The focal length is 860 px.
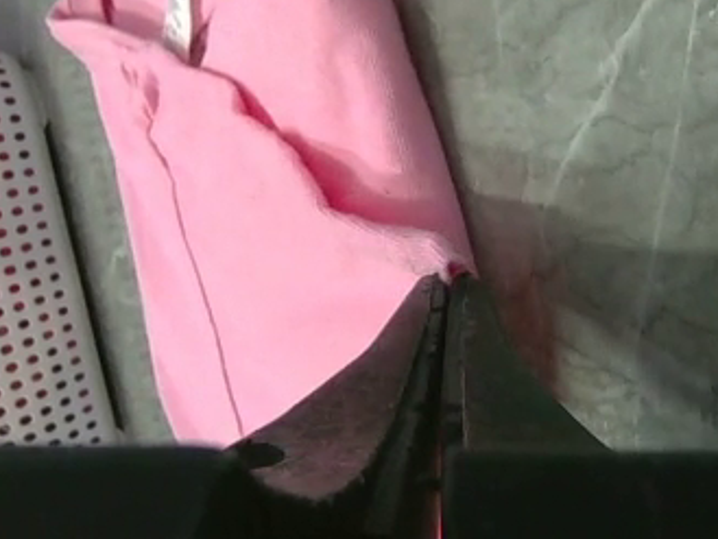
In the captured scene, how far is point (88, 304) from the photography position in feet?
1.972

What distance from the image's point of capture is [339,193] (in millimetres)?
189

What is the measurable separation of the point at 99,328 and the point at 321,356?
0.381 m

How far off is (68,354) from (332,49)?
45.1 centimetres

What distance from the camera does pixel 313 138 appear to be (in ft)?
0.626

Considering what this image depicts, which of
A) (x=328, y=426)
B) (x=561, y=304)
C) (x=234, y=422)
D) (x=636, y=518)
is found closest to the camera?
(x=636, y=518)

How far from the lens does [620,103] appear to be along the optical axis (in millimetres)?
122

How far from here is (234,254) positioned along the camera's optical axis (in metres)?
0.267

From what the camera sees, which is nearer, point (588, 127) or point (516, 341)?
point (588, 127)

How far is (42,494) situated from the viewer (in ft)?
0.118

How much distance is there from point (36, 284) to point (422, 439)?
510 mm

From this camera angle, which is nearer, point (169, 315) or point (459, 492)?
point (459, 492)

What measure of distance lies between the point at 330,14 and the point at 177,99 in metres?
0.114

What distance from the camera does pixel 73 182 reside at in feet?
1.771

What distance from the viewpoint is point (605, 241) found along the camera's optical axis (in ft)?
0.439

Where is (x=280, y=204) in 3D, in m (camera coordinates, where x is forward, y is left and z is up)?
(0.219, 0.019, 0.017)

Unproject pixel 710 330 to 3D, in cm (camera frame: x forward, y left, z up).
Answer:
(11.9, -5.0, -0.9)

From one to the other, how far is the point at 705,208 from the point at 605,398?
1.74 inches

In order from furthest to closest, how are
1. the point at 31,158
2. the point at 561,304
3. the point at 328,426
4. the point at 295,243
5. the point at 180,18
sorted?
the point at 31,158 → the point at 180,18 → the point at 295,243 → the point at 561,304 → the point at 328,426

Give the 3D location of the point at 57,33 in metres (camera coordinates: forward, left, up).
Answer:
(0.351, 0.118, 0.094)

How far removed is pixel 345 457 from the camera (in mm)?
77

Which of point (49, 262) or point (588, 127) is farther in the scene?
point (49, 262)

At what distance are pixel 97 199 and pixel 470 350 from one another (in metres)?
0.412
